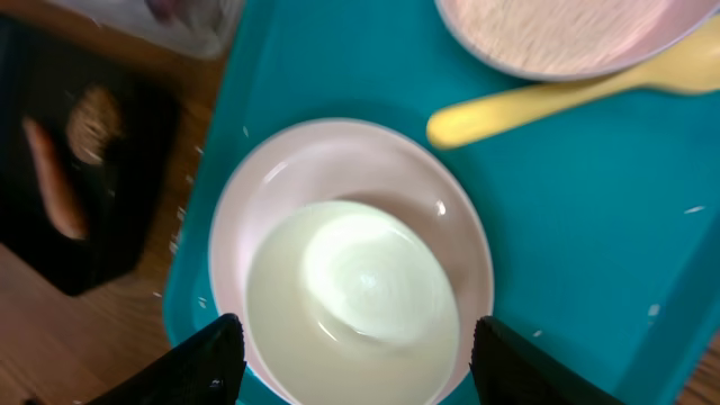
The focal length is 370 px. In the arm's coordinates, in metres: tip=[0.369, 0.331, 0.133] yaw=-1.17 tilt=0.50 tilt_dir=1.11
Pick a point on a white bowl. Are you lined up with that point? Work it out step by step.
White bowl: at (345, 271)
Going straight down, the gripper lands at: (429, 249)
Gap right in the image: about -0.055 m
Gap up in the image: about -0.020 m
Image right, in the arm's axes = (cos(yaw), sin(yaw)) = (cos(-1.17), sin(-1.17)) = (0.390, -0.921)
Image up, in the arm's axes = (-sin(yaw), cos(yaw)) = (0.921, 0.390)
Move = gap right * image right + gap up * image up = -0.055 * (0.390, -0.921) + (-0.020) * (0.921, 0.390) = (-0.040, 0.043) m
Target = tip + move = (0.369, 0.331) + (-0.040, 0.043) = (0.329, 0.374) m
Distance to move = sqrt((-0.040)^2 + 0.043^2) = 0.059 m
Lined up (within 0.02 m)? 0.059 >= 0.02, so no
